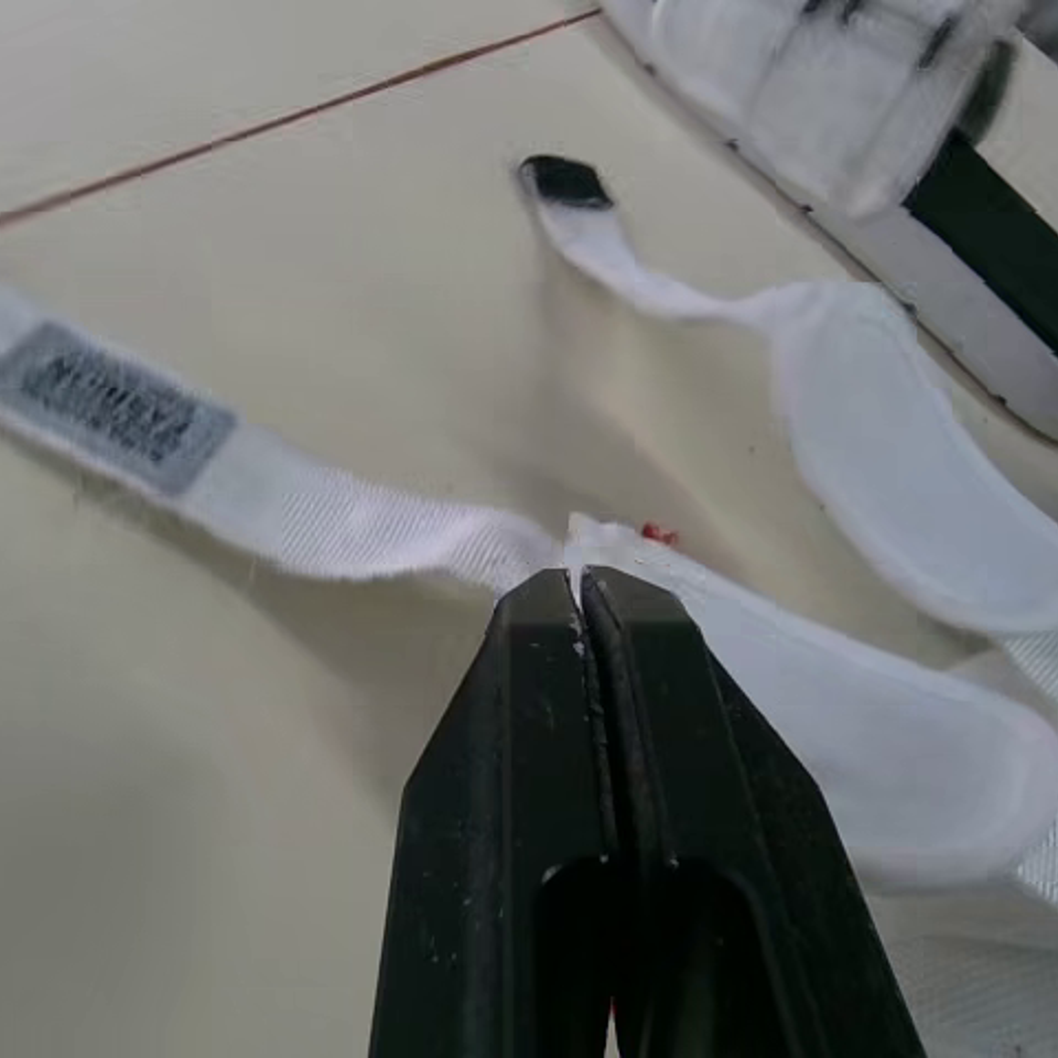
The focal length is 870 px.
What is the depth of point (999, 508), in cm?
17.3
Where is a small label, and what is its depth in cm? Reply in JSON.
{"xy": [100, 402], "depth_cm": 14.9}
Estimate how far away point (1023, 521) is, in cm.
17.1
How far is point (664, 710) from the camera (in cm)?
6.6
